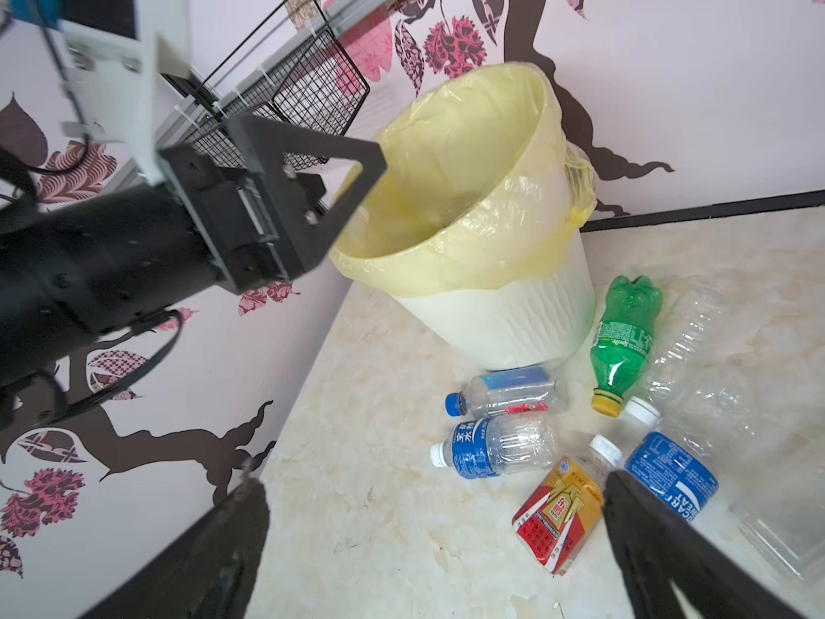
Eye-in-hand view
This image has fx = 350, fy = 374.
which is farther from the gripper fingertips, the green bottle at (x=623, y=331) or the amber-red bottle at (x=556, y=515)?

The green bottle.

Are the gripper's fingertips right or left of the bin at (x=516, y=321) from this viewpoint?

Left.

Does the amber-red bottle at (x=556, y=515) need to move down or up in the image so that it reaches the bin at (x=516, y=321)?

Up.

